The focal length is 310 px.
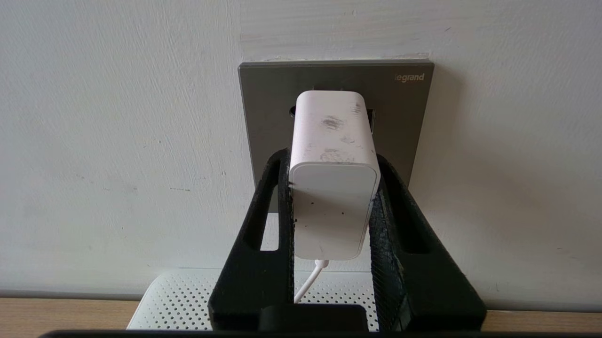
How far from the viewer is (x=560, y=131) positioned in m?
0.150

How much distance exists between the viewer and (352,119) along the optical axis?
0.115 metres

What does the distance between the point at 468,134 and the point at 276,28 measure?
106mm

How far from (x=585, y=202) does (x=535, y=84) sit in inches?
3.61

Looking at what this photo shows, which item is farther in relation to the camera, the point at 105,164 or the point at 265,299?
the point at 105,164

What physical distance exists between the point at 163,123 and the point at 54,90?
0.177 feet

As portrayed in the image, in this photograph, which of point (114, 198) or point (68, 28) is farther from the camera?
point (114, 198)

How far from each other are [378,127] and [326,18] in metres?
0.052

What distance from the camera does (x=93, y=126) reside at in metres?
0.160

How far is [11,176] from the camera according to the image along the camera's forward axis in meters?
0.184

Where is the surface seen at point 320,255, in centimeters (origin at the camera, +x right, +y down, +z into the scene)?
(0.8, 3.5, 13.0)

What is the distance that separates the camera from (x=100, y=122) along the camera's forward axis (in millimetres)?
158

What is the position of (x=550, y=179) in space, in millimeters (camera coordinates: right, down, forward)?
(138, 3, 167)

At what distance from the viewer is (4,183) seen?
0.615ft

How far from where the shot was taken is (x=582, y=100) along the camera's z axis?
0.140 meters

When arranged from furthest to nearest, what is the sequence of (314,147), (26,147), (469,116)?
(26,147), (469,116), (314,147)

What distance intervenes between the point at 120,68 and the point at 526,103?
0.625 ft

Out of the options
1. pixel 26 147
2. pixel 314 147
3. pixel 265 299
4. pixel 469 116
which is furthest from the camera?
pixel 26 147

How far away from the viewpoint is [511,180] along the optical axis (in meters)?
0.169

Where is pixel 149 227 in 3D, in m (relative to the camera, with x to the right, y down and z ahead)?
(-0.102, 0.037, 0.204)

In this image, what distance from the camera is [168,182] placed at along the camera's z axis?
180mm

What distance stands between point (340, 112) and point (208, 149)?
81 millimetres

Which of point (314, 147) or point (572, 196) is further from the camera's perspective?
point (572, 196)
